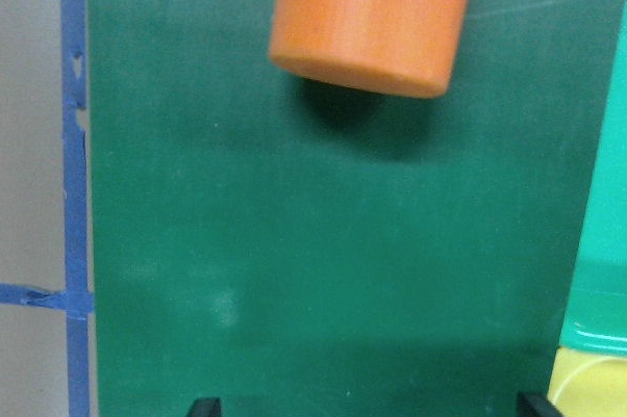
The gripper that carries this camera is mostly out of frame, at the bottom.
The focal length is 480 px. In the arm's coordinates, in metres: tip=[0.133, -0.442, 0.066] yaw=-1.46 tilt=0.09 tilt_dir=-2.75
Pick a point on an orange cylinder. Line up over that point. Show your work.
Orange cylinder: pixel (373, 36)
Going straight down, the gripper lands at: (366, 406)
Gap right in the image ≈ -0.002 m
Gap up in the image ≈ 0.111 m
Image right, in the arm's axes = (cos(yaw), sin(yaw)) = (cos(-1.46), sin(-1.46)) = (0.111, -0.994)
Image up, in the arm's axes = (-sin(yaw), cos(yaw)) = (0.994, 0.111)
Move = gap right * image right + gap up * image up = -0.002 * (0.111, -0.994) + 0.111 * (0.994, 0.111) = (0.110, 0.014) m
Target = tip + move = (0.133, -0.442) + (0.110, 0.014) = (0.243, -0.428) m
Length of the move = sqrt(0.110^2 + 0.014^2) = 0.111 m
Lined up before the move (within 0.02 m)? 0.111 >= 0.02, so no
